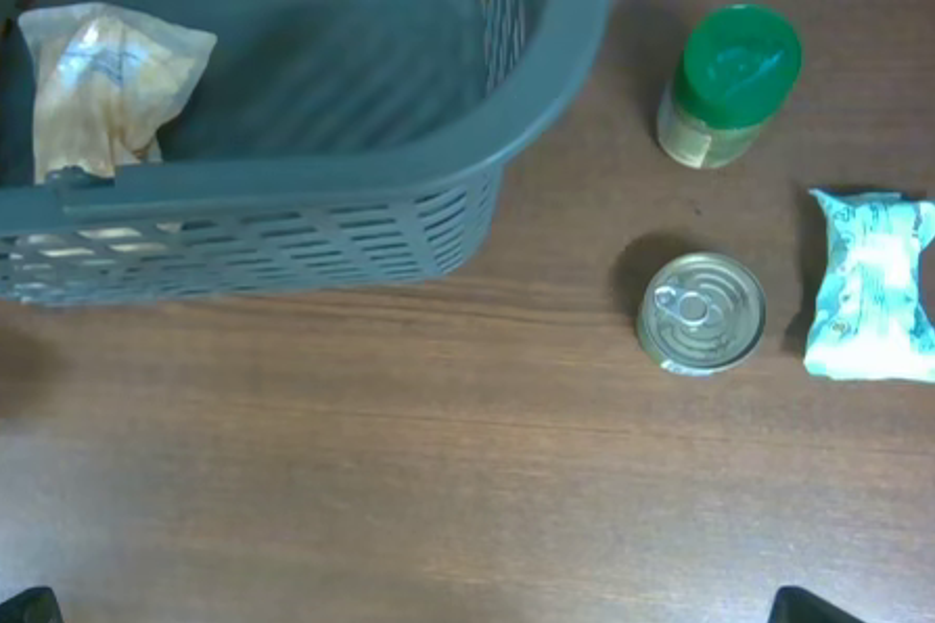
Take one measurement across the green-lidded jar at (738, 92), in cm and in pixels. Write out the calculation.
Real size ≈ 6.2 cm
Opposite edges: (681, 64), (776, 112)
Apparent size = √((776 - 681)² + (112 - 64)²) = 106 px
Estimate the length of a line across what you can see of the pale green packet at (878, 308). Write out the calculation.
Real size ≈ 11.8 cm
Opposite edges: (875, 379), (883, 193)
Apparent size = √((883 - 875)² + (379 - 193)²) = 186 px
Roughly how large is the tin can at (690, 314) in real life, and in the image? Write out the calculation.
Real size ≈ 7.5 cm
Opposite edges: (641, 314), (764, 314)
Apparent size = 764 - 641 = 123 px
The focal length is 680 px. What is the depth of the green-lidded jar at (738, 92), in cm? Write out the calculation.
Distance from the camera = focal length × real size / apparent size = 680 × 6.2 / 106 = 39.8 cm
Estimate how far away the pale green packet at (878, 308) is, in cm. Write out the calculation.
Distance from the camera = focal length × real size / apparent size = 680 × 11.8 / 186 = 43.1 cm
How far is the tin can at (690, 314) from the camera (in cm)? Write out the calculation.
Distance from the camera = focal length × real size / apparent size = 680 × 7.5 / 123 = 41.5 cm
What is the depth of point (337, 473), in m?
0.48
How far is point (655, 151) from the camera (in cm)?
47.7
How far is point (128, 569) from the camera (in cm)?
49.0
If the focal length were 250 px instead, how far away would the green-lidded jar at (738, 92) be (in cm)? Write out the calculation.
Distance from the camera = focal length × real size / apparent size = 250 × 6.2 / 106 = 14.6 cm
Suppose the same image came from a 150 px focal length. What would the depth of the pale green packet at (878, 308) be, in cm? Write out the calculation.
Distance from the camera = focal length × real size / apparent size = 150 × 11.8 / 186 = 9.5 cm
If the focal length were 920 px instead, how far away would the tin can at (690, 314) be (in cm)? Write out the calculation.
Distance from the camera = focal length × real size / apparent size = 920 × 7.5 / 123 = 56.1 cm
